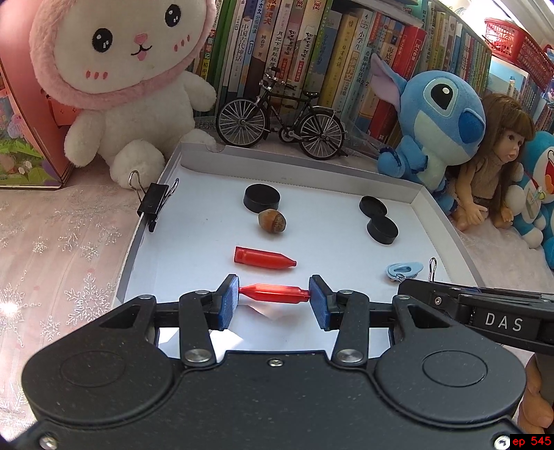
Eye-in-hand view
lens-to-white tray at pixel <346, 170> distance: 276 mm
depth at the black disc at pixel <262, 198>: 235 mm
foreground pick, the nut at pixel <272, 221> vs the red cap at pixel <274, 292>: The red cap
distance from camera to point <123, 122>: 195 mm
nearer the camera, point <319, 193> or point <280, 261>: Point <280, 261>
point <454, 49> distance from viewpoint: 308 mm
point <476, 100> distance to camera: 230 mm
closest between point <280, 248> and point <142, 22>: Point <142, 22>
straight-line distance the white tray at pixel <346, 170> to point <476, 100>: 210 mm
